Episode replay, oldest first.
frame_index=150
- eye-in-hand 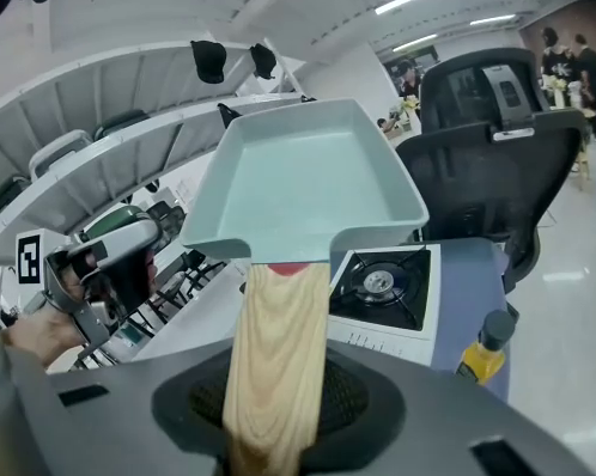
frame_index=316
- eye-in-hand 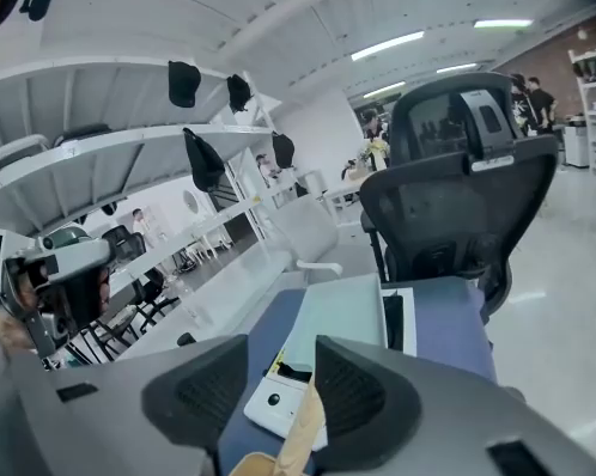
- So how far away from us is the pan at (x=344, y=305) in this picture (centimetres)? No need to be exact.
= 33
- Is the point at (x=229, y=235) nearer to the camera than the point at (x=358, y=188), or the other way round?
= point at (x=358, y=188)
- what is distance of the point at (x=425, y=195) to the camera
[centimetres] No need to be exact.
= 35
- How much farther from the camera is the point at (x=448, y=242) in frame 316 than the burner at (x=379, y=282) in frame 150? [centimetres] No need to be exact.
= 6
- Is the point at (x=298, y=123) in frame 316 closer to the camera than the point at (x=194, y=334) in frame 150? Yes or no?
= no
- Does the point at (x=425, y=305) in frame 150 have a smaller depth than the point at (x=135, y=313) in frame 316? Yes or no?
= yes
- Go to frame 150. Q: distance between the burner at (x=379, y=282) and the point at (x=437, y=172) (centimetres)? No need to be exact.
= 31
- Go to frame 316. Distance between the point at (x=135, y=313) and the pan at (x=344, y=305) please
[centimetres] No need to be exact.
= 158
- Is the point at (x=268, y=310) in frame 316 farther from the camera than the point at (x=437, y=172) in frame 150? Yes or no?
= yes
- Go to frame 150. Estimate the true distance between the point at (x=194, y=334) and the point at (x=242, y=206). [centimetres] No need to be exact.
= 82
